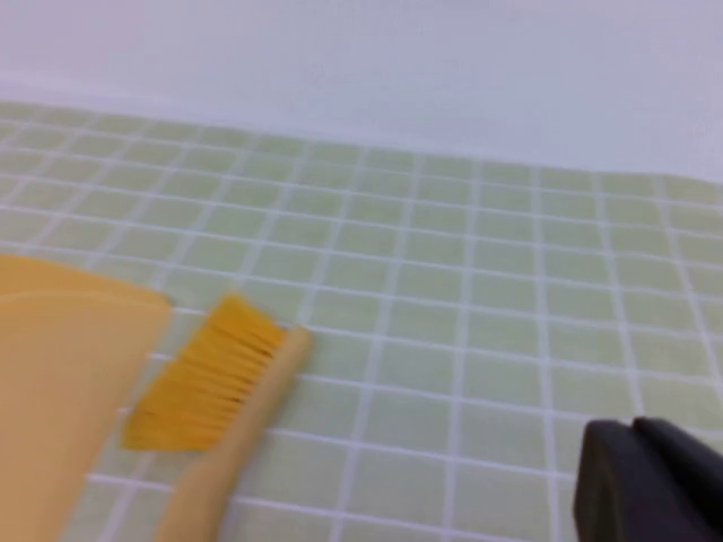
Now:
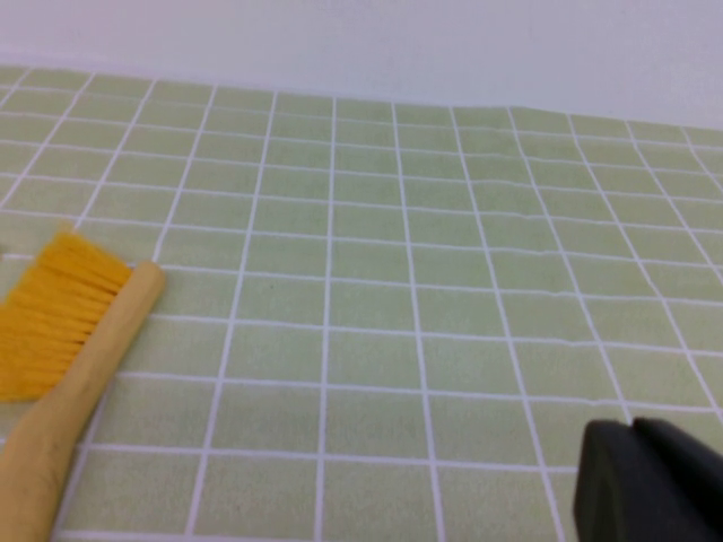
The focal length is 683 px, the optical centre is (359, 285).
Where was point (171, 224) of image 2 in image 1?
[320, 285]
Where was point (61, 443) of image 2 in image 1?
[219, 495]
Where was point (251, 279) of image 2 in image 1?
[388, 344]
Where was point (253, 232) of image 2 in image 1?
[393, 297]
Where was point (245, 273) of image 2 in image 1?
[384, 338]
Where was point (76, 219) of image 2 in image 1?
[238, 277]
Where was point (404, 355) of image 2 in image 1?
[533, 435]
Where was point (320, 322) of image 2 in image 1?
[451, 392]
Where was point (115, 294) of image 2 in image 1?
[271, 355]
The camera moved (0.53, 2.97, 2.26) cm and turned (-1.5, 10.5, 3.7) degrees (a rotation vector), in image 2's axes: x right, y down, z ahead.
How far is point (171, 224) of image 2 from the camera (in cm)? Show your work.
Match in image 1: (320, 285)
Lens distortion: small
Without the rotation = (320, 285) rotated by (1.5, -10.5, -3.7) degrees = (191, 274)
Parallax in y = 274 − 224 = 50 px
Pixels from centre = 274 − 285 = -11 px
Depth = (focal length × move down − pixels from centre × move ahead) / parallax = (683 × 2.97 − (-11) × 2.26) / 50 = (2028.51 − (-24.86)) / 50 = 2053.37 / 50 = 41.1 cm
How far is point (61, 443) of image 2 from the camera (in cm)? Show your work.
Match in image 1: (219, 495)
Lens distortion: small
Without the rotation = (219, 495) rotated by (1.5, -10.5, -3.7) degrees = (98, 500)
Parallax in y = 500 − 443 = 57 px
Pixels from centre = 500 − 285 = 215 px
Depth = (focal length × move down − pixels from centre × move ahead) / parallax = (683 × 2.97 − 215 × 2.26) / 57 = (2028.51 − 485.9) / 57 = 1542.61 / 57 = 27.1 cm
